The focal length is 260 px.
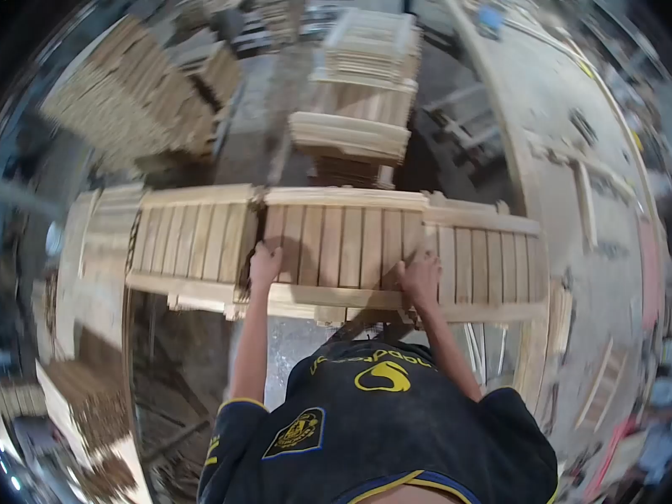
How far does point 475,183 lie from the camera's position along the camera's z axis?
146.9 centimetres

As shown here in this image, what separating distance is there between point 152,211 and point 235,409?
654 mm

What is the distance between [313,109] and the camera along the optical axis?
88.2cm

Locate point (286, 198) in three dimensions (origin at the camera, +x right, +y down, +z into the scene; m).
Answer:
(-0.134, -0.145, 0.673)

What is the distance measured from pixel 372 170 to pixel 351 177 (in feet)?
0.331

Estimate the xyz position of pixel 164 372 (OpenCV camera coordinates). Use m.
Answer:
(-1.131, 0.782, 1.284)

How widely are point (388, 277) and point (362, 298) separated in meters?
0.081

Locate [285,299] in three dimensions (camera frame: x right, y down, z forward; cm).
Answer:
(-12.4, 11.6, 61.4)

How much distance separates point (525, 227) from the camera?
0.634 meters

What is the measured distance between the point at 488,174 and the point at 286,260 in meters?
1.514

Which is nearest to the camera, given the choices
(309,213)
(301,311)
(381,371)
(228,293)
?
(381,371)

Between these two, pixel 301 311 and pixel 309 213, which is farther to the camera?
pixel 301 311

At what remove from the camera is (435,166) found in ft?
5.268

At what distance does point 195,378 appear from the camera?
1.302 m

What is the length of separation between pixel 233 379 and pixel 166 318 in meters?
1.510

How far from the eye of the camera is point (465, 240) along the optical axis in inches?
25.02

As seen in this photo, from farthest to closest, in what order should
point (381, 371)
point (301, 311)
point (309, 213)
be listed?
point (301, 311), point (309, 213), point (381, 371)

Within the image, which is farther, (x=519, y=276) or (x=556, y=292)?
(x=556, y=292)

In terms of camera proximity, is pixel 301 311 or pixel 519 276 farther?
pixel 301 311

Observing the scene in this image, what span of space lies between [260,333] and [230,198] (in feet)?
1.187

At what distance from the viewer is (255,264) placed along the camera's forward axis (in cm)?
58.1

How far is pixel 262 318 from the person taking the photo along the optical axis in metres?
0.499

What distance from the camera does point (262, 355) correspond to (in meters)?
0.451
